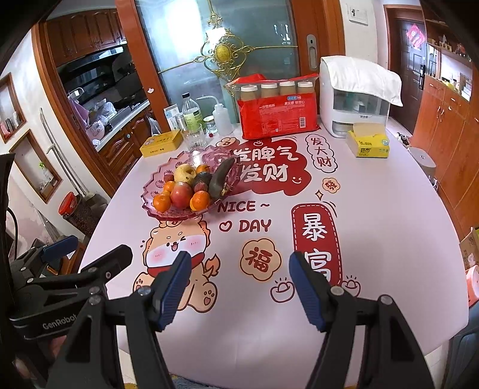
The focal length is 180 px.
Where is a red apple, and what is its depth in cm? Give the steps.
Position in the image: (182, 193)
Endpoints: (177, 207), (186, 182)
Apparent span = √((186 − 177)² + (207 − 182)²) = 27 px
True span ≈ 6.5 cm
Depth = focal length × true span / apparent span = 180 × 6.5 / 27 = 43.3 cm
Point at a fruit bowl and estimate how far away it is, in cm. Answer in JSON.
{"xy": [212, 156], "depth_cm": 52.2}
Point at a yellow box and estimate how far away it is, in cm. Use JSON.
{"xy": [165, 142], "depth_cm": 67.3}
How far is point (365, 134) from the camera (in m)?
0.456
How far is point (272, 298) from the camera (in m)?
0.293
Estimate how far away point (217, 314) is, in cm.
29.0
